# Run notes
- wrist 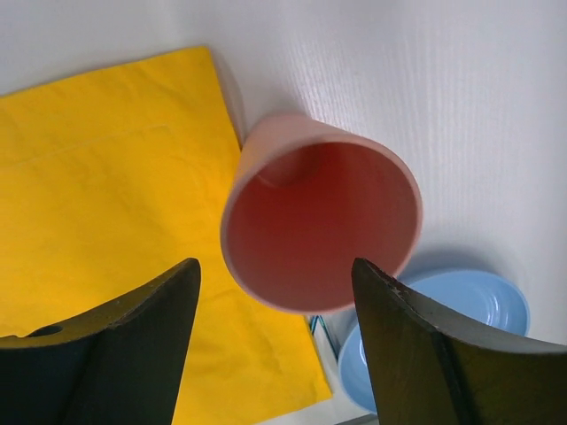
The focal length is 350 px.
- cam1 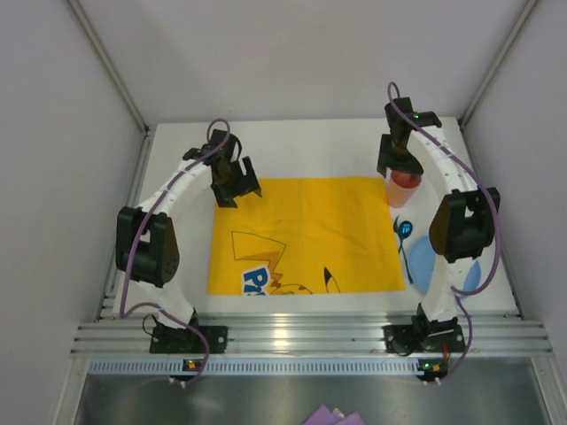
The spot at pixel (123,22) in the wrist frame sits 8.2 in from the camera.
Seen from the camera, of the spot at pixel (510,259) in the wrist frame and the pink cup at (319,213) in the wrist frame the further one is the spot at pixel (510,259) in the wrist frame.
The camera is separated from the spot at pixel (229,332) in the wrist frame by 12.9 in.
